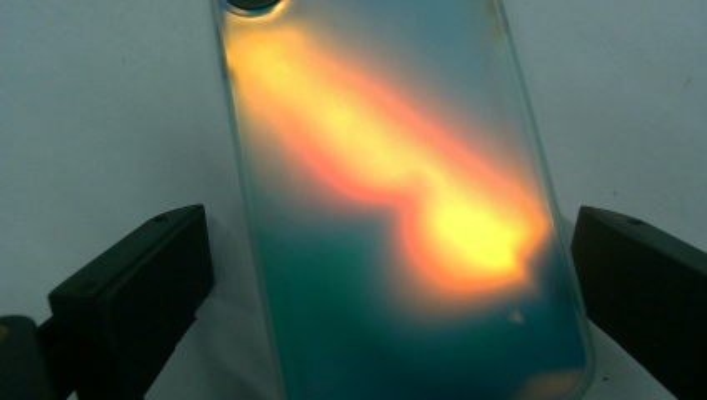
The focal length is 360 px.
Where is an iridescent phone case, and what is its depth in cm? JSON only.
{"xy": [414, 262], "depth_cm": 8.5}
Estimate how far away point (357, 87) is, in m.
0.097
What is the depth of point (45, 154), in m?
0.101
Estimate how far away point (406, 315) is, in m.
0.083
